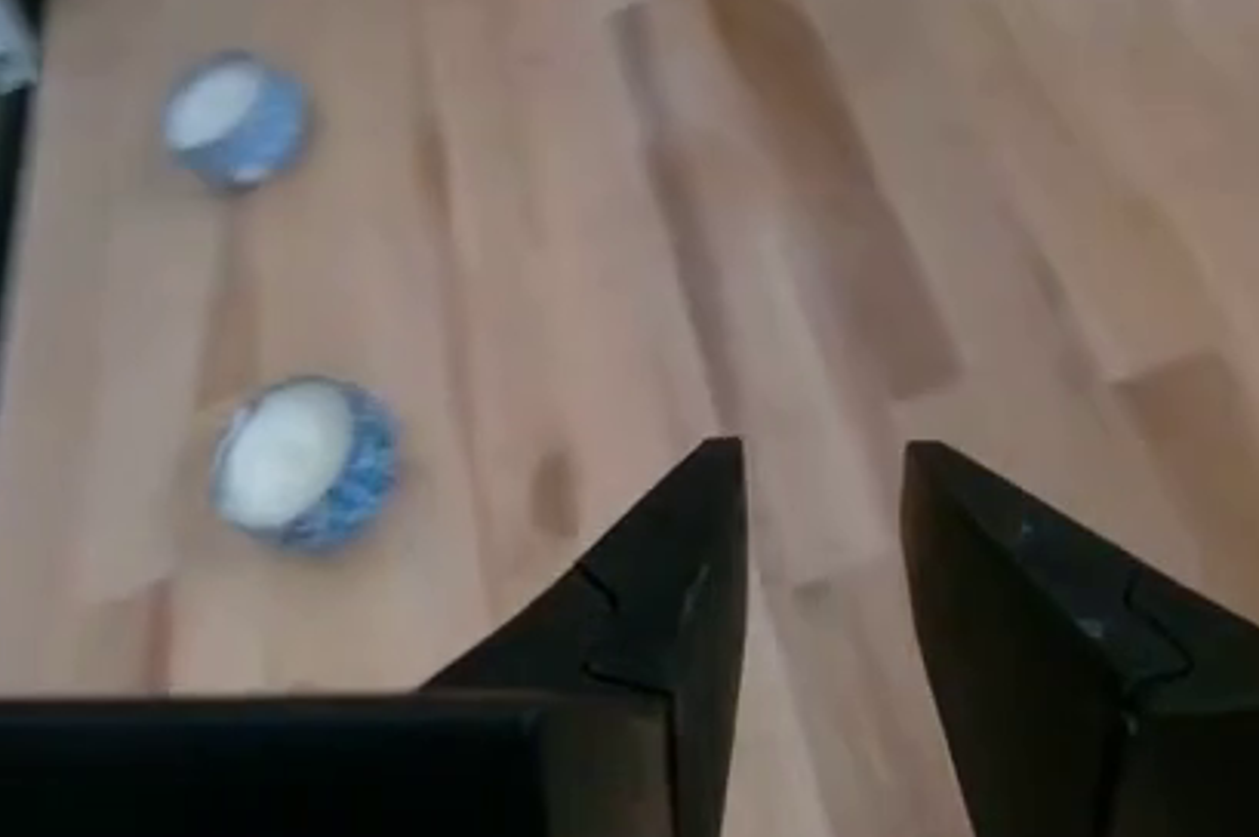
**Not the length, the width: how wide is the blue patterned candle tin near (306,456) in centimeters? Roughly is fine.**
7 cm

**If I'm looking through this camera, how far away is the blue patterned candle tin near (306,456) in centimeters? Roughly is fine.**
35 cm

